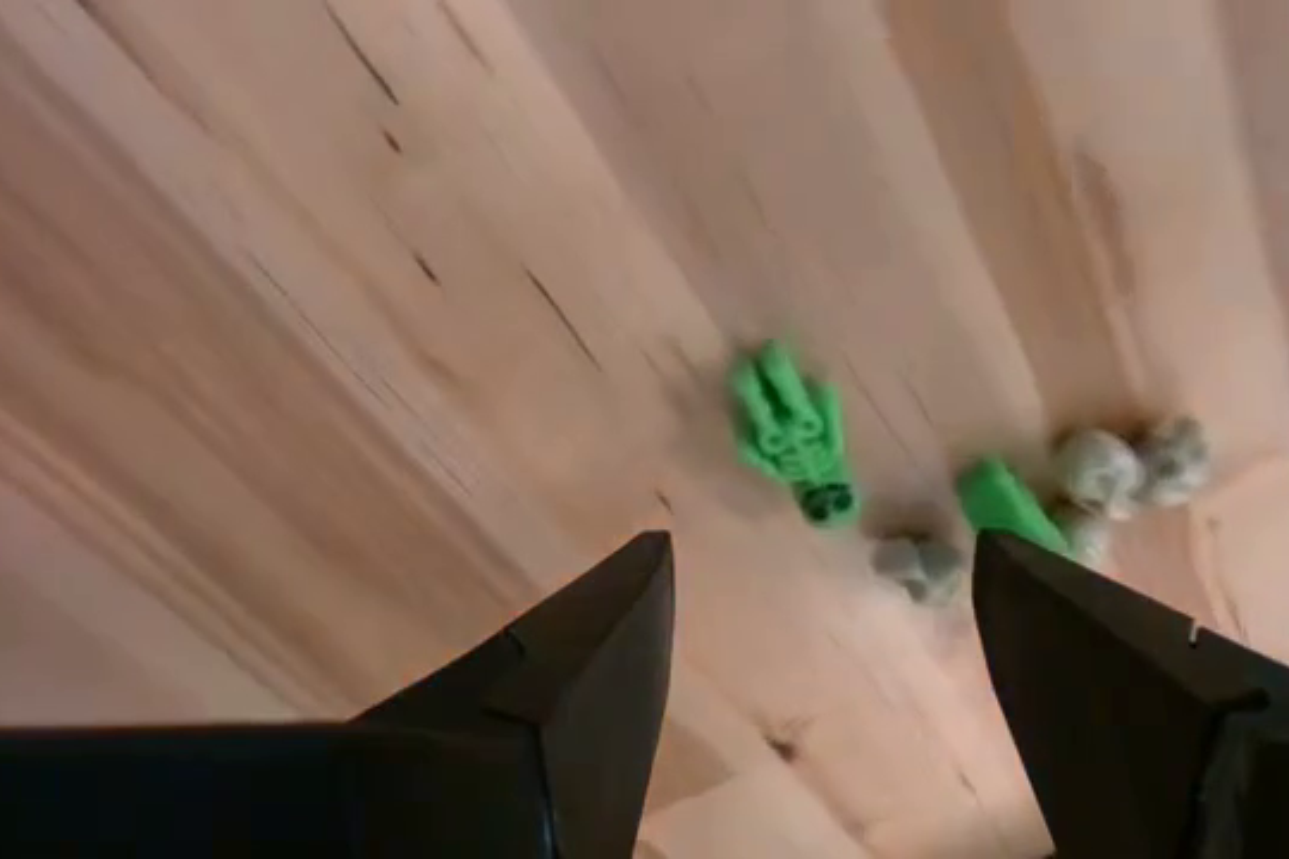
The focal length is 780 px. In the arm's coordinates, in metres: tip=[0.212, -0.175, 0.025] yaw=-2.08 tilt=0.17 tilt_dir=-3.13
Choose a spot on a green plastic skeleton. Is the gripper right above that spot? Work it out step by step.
Green plastic skeleton: at (786, 406)
Going straight down, the gripper lands at: (810, 457)
Offset right in the image ≈ -0.003 m
Offset up in the image ≈ 0.007 m
Image right, in the arm's axes = (cos(yaw), sin(yaw)) = (cos(-2.08), sin(-2.08)) = (-0.487, -0.873)
Image up, in the arm's axes = (-sin(yaw), cos(yaw)) = (0.873, -0.487)
Move = offset right × image right + offset up × image up = -0.003 × (-0.487, -0.873) + 0.007 × (0.873, -0.487) = (0.008, -0.001) m
New position = tip + move = (0.212, -0.175) + (0.008, -0.001) = (0.220, -0.176) m
Length of the move = √(0.008² + (-0.001)²) = 0.008 m
Lined up (within 0.02 m)? 0.008 < 0.02, so yes
